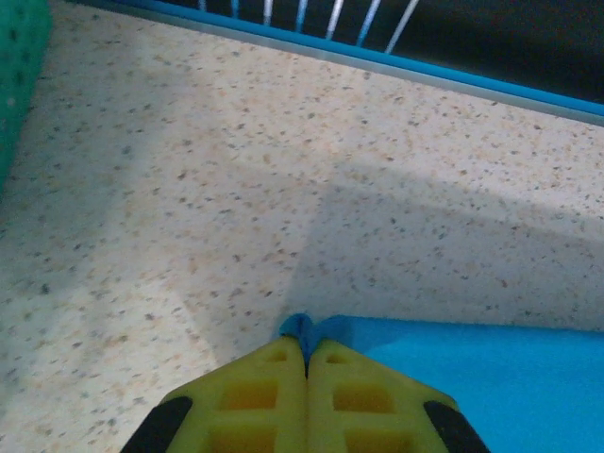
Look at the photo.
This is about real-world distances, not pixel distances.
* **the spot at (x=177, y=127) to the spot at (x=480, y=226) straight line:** 6.3 inches.
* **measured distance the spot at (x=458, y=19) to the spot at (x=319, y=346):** 7.6 inches.
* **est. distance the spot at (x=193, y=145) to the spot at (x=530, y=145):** 7.3 inches.
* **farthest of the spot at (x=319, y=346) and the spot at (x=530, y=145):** The spot at (x=530, y=145).
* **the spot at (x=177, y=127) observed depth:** 7.0 inches.
